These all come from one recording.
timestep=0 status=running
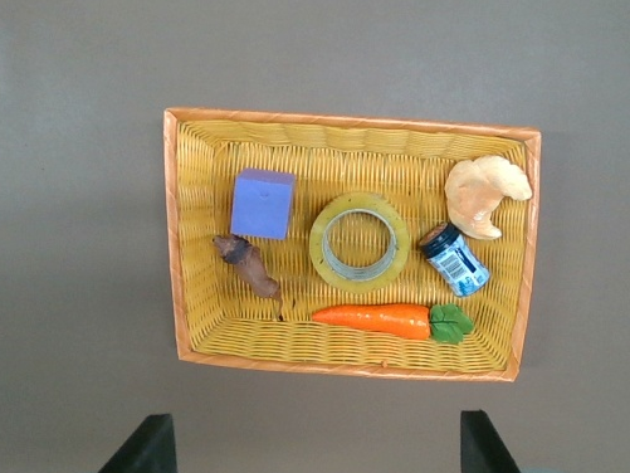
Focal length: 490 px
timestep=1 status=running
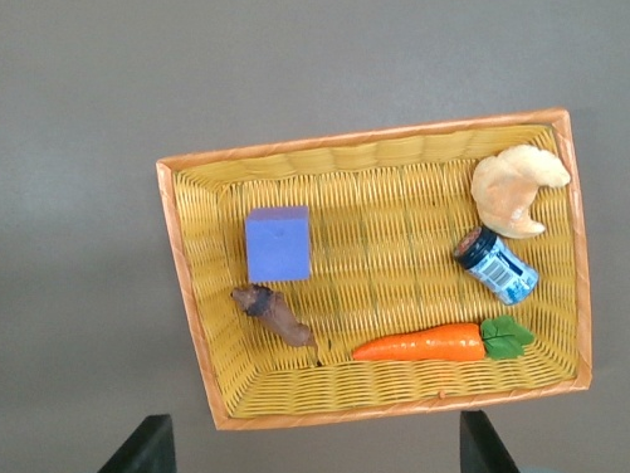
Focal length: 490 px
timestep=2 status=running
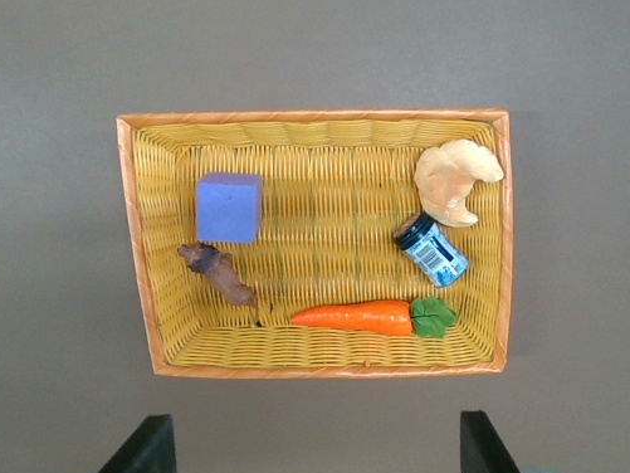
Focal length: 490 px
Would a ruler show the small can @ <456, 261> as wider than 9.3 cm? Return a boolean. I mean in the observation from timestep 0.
false
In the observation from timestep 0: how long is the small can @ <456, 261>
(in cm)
About 8.2 cm.
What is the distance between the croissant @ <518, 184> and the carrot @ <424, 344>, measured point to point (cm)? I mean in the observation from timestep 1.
It comes to 19.4 cm.
